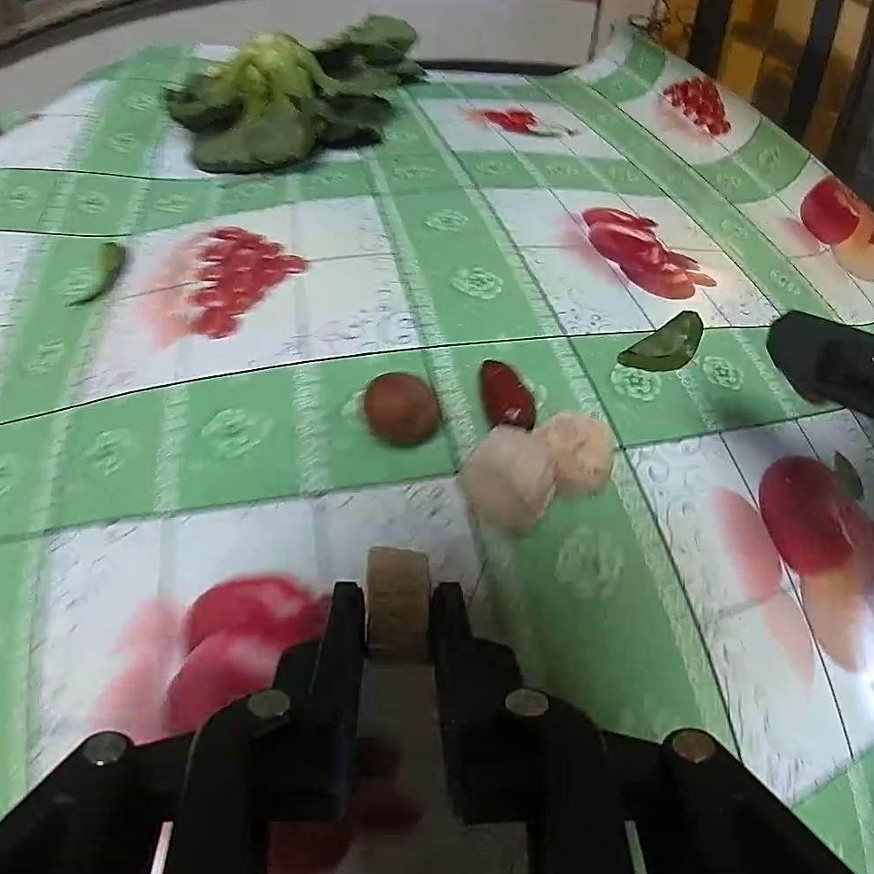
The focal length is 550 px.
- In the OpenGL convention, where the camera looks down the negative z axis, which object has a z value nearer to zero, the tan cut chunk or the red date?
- The tan cut chunk
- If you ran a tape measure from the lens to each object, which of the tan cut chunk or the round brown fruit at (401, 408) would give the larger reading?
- The round brown fruit
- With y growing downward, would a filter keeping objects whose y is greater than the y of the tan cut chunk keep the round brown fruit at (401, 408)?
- No
